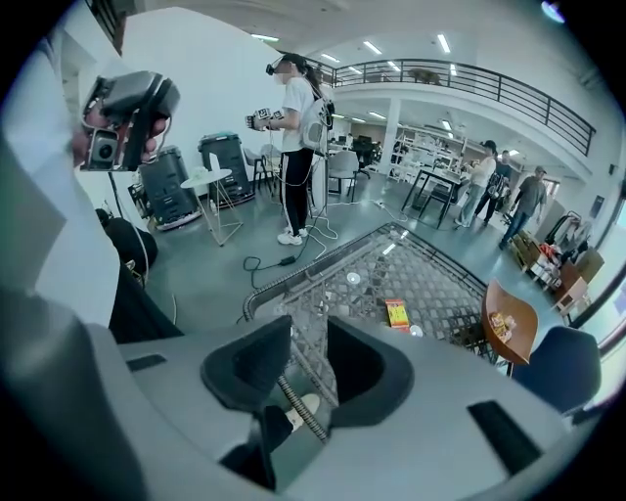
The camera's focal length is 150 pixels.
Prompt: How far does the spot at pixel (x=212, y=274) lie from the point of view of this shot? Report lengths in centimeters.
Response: 115.1

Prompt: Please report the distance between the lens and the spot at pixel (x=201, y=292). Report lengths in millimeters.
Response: 1010

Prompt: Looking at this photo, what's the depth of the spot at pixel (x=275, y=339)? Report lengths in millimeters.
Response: 82

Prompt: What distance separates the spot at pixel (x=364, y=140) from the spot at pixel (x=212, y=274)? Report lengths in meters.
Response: 3.921

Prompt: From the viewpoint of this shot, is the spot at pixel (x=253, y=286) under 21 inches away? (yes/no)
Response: no

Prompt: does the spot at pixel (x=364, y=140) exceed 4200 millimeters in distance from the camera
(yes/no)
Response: no

